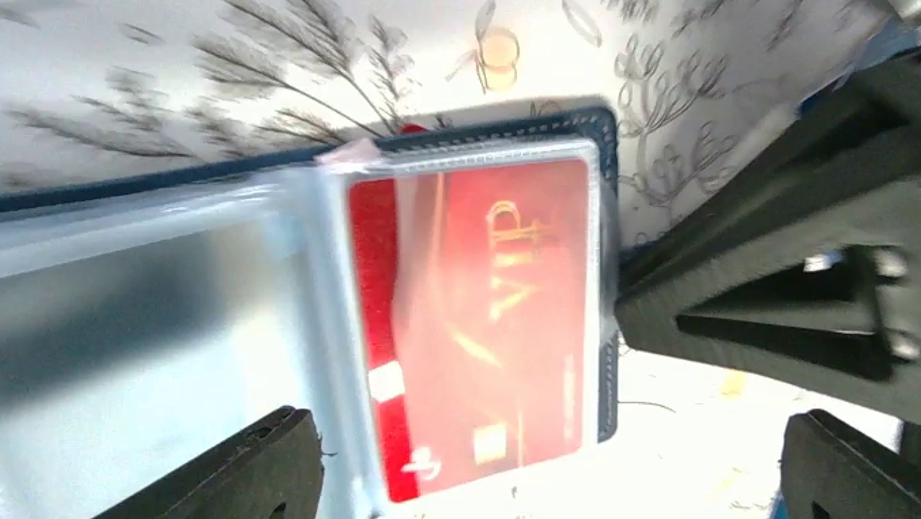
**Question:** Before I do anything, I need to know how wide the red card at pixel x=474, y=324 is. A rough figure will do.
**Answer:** That'd be about 0.05 m.

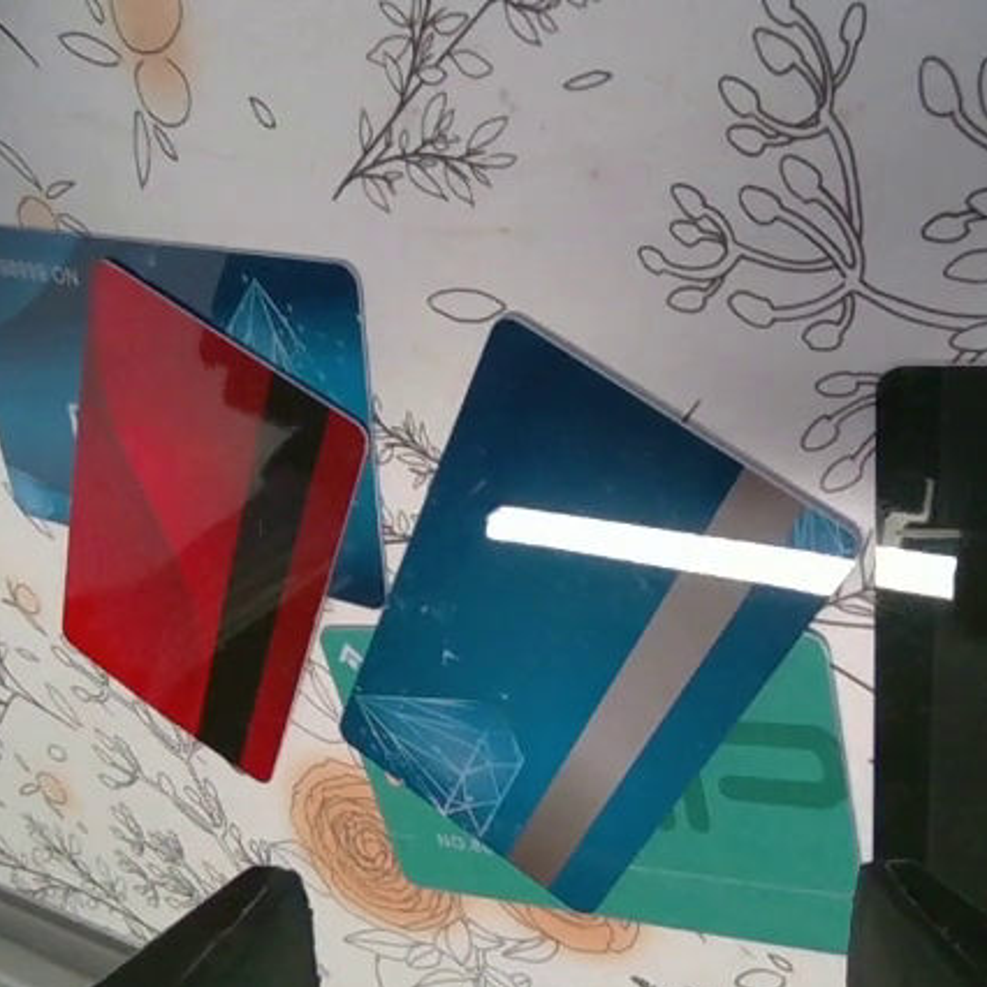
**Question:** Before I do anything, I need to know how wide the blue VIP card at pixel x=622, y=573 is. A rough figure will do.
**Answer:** That'd be about 0.05 m.

